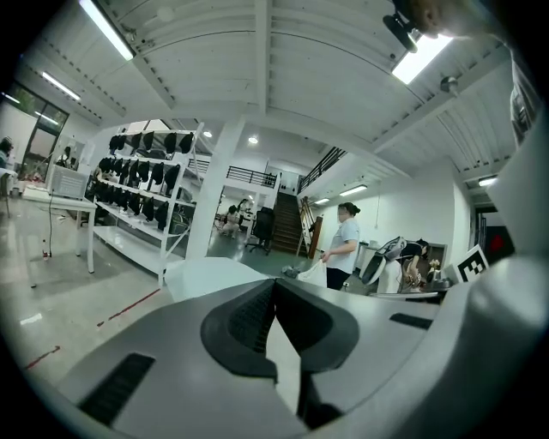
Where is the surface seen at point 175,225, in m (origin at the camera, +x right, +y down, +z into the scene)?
(-1.162, 0.089, 1.339)

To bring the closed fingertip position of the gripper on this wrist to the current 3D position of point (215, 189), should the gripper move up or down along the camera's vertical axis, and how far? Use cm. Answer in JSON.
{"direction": "up", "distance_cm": 44.7}

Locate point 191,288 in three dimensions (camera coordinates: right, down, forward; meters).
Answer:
(-0.404, 0.353, 0.540)

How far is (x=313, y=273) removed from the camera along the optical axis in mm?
1035

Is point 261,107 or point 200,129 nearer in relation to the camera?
point 200,129

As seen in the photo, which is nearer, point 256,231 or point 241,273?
point 241,273

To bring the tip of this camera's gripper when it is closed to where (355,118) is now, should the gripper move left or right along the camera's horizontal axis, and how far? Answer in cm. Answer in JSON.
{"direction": "right", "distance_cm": 124.6}

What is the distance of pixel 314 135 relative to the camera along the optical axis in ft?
6.253

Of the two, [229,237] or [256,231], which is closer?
[256,231]

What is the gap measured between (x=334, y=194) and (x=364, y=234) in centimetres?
187.7

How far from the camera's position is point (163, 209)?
1099 mm

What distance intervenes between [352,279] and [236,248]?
8.576 feet

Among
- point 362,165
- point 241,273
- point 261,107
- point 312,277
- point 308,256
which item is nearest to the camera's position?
point 241,273

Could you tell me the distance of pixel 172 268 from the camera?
2.124 feet

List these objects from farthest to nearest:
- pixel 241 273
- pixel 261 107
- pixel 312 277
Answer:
pixel 261 107 → pixel 312 277 → pixel 241 273

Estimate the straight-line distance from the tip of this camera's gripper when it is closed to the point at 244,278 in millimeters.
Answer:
772

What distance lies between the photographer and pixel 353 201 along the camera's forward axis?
13.103 feet

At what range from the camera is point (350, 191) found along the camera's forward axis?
3517 millimetres

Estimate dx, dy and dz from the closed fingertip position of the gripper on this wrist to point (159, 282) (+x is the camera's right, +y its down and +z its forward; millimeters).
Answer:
(-1348, 712, 1037)

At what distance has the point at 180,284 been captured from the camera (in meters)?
0.568

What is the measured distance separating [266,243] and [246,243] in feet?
1.750

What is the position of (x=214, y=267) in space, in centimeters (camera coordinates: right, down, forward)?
(-40.2, 33.8, 81.2)

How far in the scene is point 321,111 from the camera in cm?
160.7

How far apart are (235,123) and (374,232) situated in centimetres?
387.1

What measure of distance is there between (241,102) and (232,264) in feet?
7.986

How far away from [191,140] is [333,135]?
2023 mm

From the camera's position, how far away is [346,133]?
1.809 meters
